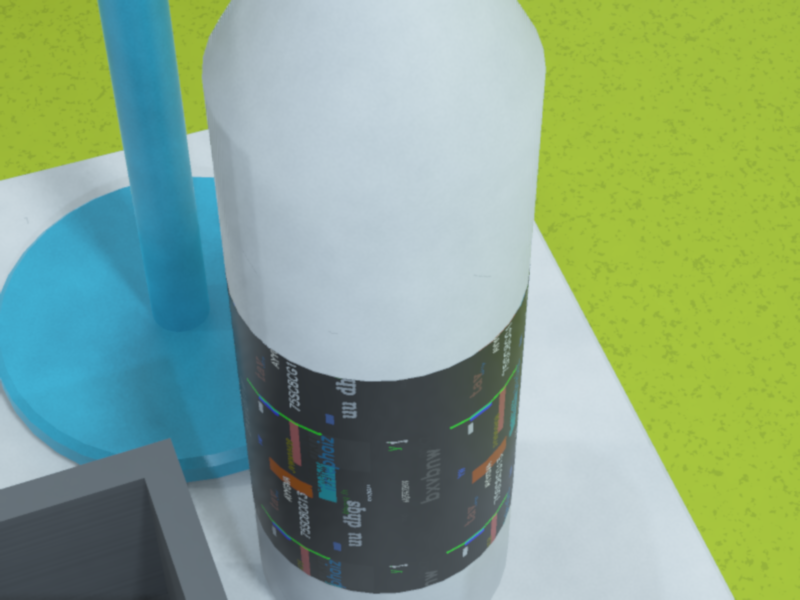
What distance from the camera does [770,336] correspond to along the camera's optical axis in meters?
1.901

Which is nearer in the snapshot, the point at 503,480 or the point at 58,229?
the point at 503,480

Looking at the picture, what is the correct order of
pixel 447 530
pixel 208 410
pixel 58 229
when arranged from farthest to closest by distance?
pixel 58 229
pixel 208 410
pixel 447 530

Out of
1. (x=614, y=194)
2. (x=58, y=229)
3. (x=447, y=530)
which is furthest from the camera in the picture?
(x=614, y=194)

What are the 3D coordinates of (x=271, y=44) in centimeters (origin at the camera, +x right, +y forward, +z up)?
(-3.1, 43.7, 6.1)

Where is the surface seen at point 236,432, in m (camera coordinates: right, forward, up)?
(-0.059, 0.662, -0.048)

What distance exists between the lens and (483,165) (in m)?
0.448

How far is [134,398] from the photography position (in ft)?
2.203

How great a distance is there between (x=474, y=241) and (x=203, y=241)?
270mm

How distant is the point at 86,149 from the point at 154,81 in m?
1.513

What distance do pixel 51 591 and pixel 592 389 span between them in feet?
0.709

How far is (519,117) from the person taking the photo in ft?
1.483

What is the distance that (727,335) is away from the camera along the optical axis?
1.902 meters

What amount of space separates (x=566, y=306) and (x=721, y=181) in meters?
1.363

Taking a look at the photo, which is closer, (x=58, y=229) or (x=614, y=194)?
(x=58, y=229)

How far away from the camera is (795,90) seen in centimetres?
213.1

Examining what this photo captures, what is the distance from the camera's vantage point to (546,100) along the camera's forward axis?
2.122 metres

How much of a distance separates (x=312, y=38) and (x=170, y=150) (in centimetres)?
19.7

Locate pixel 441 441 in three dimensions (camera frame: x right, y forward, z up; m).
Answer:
(0.012, 0.530, -0.041)

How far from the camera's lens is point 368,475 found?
0.537 metres

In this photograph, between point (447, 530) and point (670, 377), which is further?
point (670, 377)

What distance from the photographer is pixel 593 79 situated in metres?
2.144

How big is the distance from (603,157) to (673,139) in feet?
0.283
